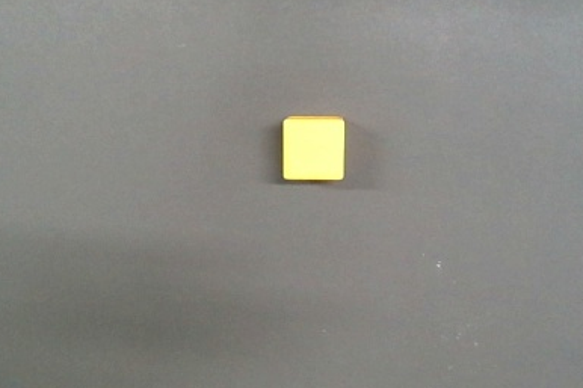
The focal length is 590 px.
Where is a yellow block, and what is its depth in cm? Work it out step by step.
Pixel: (314, 139)
Opposite edges: (314, 117), (314, 180)
Size in pixels = 180 - 117 = 63 px
Actual size ≈ 5.2 cm
Depth = focal length * actual size / size in pixels = 590 * 5.2 / 63 = 48.7 cm
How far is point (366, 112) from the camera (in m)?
0.528
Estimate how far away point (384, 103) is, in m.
0.526
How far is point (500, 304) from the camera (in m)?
0.556
